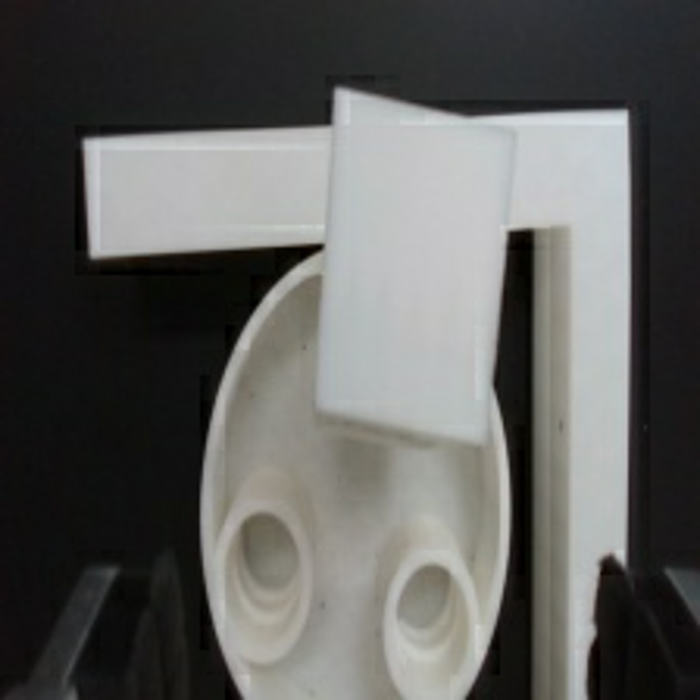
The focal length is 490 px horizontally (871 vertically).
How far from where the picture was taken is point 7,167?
175 mm

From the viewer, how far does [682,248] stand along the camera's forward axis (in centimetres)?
19.0

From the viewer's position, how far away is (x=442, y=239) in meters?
0.096

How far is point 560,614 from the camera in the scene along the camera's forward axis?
0.174 meters

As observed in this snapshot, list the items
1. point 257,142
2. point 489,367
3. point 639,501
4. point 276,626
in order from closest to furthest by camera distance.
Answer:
1. point 489,367
2. point 257,142
3. point 276,626
4. point 639,501

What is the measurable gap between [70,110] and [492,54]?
0.497 feet

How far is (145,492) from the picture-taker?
7.28 inches

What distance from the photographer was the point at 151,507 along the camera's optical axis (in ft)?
0.609

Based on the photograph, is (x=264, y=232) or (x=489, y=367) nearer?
(x=489, y=367)

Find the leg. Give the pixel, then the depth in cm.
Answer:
(414, 267), 9.6 cm

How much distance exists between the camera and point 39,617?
0.186m

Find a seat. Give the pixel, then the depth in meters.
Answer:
(564, 189), 0.157 meters

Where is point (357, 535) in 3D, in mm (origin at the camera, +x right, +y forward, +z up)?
(1, 184, -40)

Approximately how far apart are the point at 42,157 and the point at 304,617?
0.129 metres

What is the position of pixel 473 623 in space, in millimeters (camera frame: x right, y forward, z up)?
(39, 164, -52)

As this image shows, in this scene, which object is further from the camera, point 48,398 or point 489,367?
point 48,398

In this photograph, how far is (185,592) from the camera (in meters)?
0.189

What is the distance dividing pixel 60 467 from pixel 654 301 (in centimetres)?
22.7

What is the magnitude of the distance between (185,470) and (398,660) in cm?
8.7
